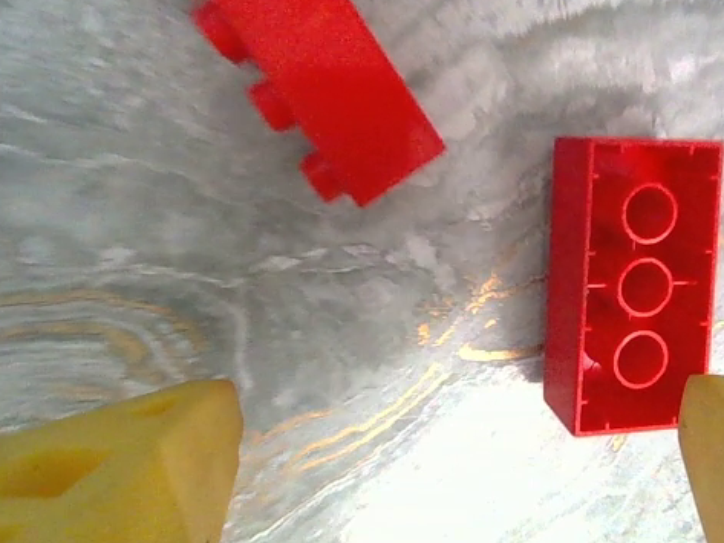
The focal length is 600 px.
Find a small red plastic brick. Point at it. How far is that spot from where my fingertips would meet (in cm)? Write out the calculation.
Where the fingertips would meet: pixel (458, 411), depth ≈ 9.3 cm
Small red plastic brick: pixel (634, 201), depth ≈ 13.4 cm
Forward = object depth - fingertip depth = 13.4 - 9.3 = 4.1 cm
Right of the fingertips ≈ 4.0 cm
Down from the fingertips ≈ -3.2 cm
Distance = √(forward² + right² + down²) = √(4.1² + 4.0² + (-3.2)²) = 6.6 cm
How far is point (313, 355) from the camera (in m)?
0.137
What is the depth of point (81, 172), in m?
0.124
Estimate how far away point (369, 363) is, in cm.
14.0
